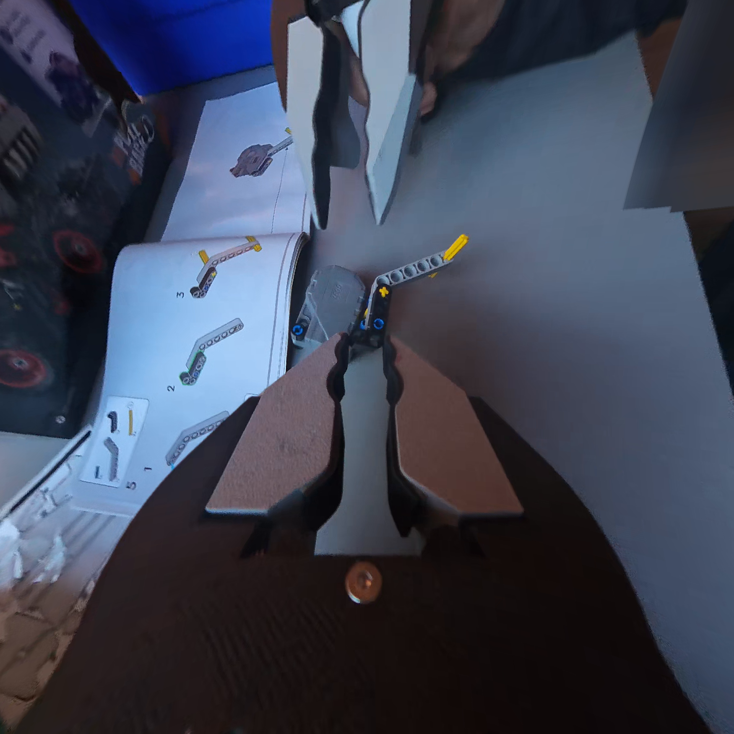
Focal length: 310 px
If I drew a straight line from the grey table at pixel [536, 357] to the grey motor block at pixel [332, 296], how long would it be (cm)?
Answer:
11.5 centimetres
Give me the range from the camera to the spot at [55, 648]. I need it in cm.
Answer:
16.1 centimetres
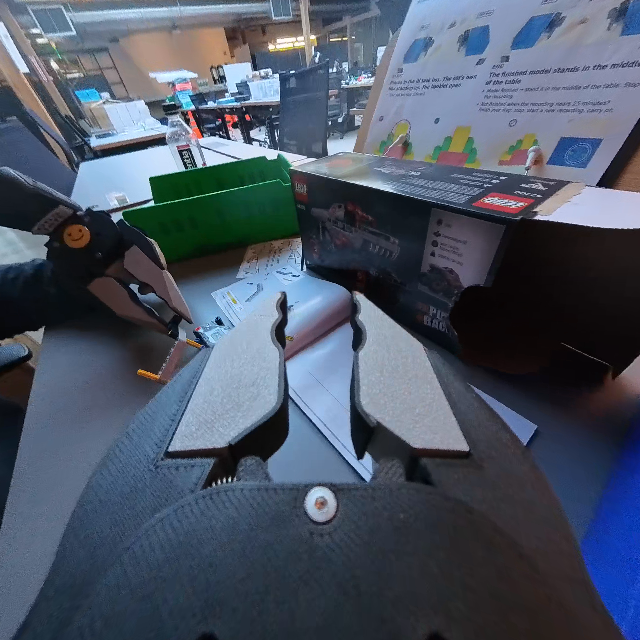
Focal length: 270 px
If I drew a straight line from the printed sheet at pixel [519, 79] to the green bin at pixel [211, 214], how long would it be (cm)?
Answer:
42.1 centimetres
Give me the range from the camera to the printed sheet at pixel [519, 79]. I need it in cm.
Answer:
26.9 centimetres
